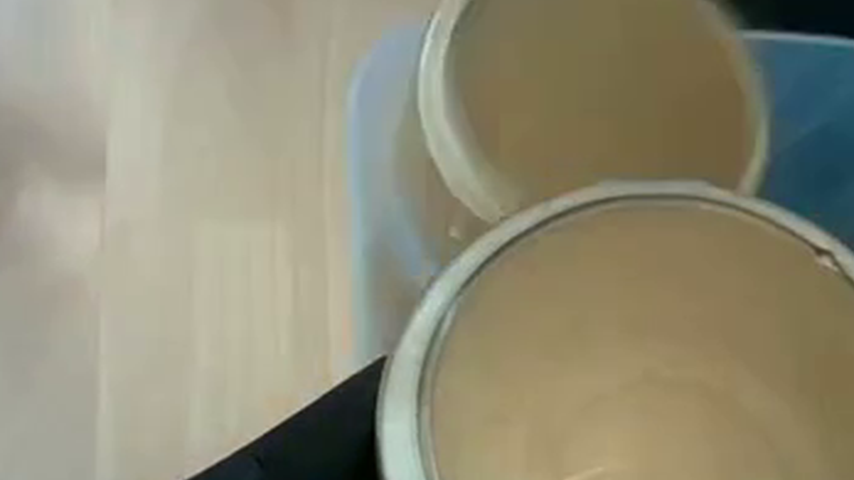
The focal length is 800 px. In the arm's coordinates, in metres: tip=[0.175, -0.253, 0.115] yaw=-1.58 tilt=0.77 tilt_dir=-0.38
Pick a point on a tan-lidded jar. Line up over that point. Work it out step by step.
Tan-lidded jar: at (663, 444)
Spot straight below the gripper: (620, 393)
Gap right in the image ≈ -0.006 m (as if seen from straight overhead; perspective puts the point's pixel right of the landing spot)
Gap up in the image ≈ -0.010 m
Image right, in the arm's axes = (cos(yaw), sin(yaw)) = (cos(-1.58), sin(-1.58)) = (-0.009, -1.000)
Image up, in the arm's axes = (-sin(yaw), cos(yaw)) = (1.000, -0.009)
Move = gap right · image right + gap up · image up = -0.006 · (-0.009, -1.000) + (-0.010) · (1.000, -0.009) = (-0.010, 0.006) m
Target = tip + move = (0.175, -0.253) + (-0.010, 0.006) = (0.165, -0.247) m
Length of the move = √((-0.010)² + 0.006²) = 0.012 m
Lined up before the move (within 0.02 m)? 0.012 < 0.02, so yes
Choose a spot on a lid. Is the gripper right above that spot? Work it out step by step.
Lid: at (397, 449)
Spot straight below the gripper: (620, 393)
Gap right in the image ≈ -0.034 m
Gap up in the image ≈ -0.011 m
Image right, in the arm's axes = (cos(yaw), sin(yaw)) = (cos(-1.58), sin(-1.58)) = (-0.009, -1.000)
Image up, in the arm's axes = (-sin(yaw), cos(yaw)) = (1.000, -0.009)
Move = gap right · image right + gap up · image up = -0.034 · (-0.009, -1.000) + (-0.011) · (1.000, -0.009) = (-0.011, 0.034) m
Target = tip + move = (0.175, -0.253) + (-0.011, 0.034) = (0.164, -0.219) m
Length of the move = √((-0.011)² + 0.034²) = 0.036 m
Lined up (within 0.02 m)? 0.036 ≥ 0.02, so no
